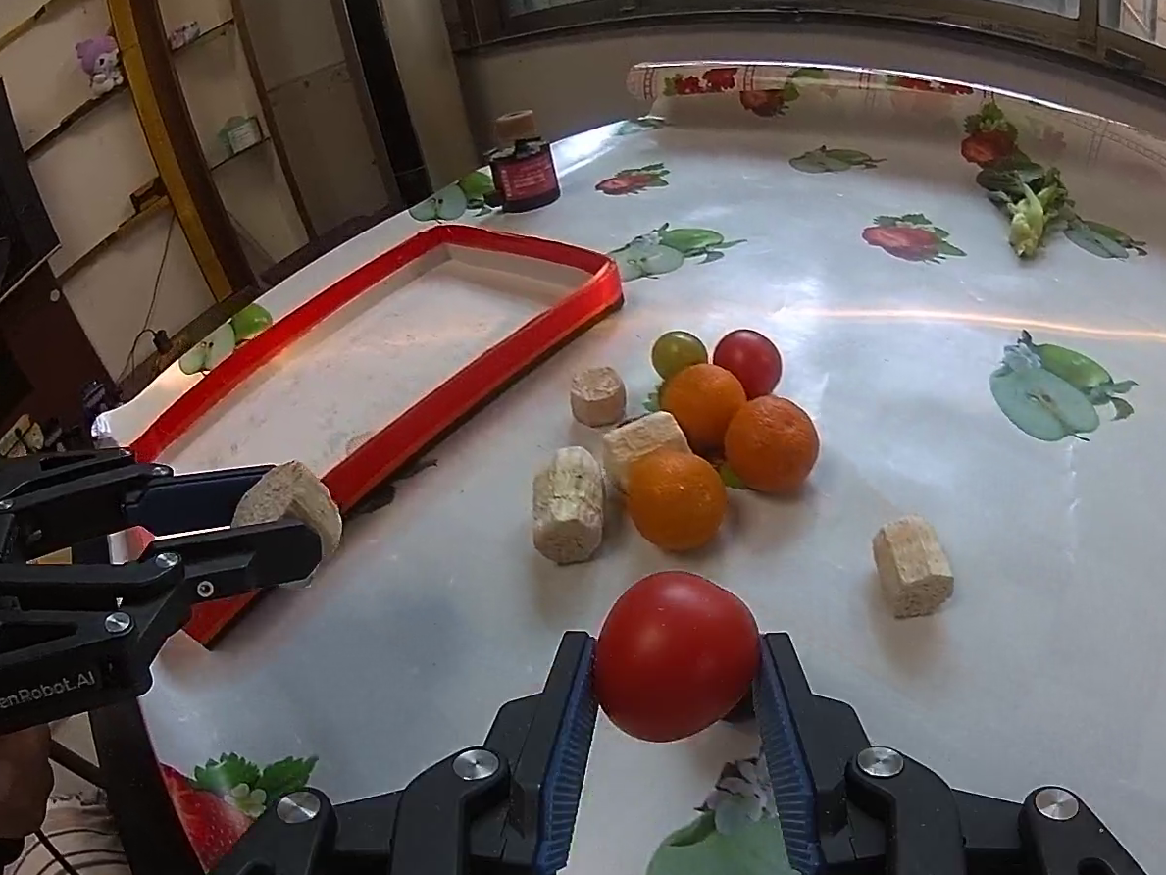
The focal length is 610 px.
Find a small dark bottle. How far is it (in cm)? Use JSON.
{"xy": [522, 161], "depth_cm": 46.3}
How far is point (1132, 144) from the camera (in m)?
0.39
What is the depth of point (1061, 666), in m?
0.17
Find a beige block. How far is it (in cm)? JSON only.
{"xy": [909, 560], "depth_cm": 18.4}
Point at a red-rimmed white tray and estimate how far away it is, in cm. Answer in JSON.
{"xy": [522, 294], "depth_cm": 37.1}
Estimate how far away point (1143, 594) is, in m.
0.18
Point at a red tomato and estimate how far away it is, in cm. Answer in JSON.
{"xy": [681, 643], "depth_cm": 10.7}
